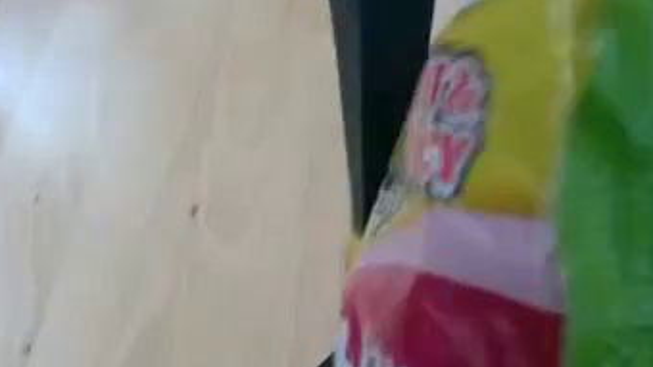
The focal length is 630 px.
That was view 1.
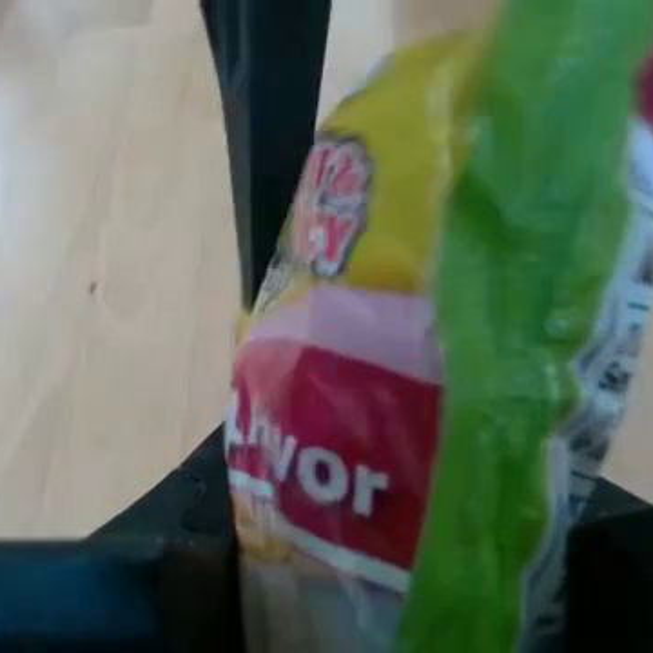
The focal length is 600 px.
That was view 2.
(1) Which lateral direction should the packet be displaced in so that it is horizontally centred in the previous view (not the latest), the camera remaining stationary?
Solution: Left.
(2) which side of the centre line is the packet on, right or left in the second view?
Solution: Right.
